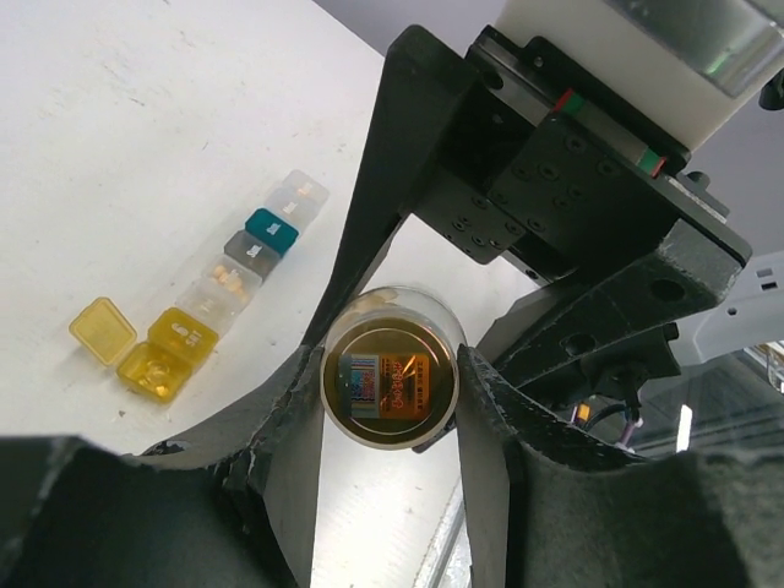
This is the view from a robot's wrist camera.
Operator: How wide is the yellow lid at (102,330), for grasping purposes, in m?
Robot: 0.028 metres
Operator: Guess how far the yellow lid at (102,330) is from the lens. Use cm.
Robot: 29.2 centimetres
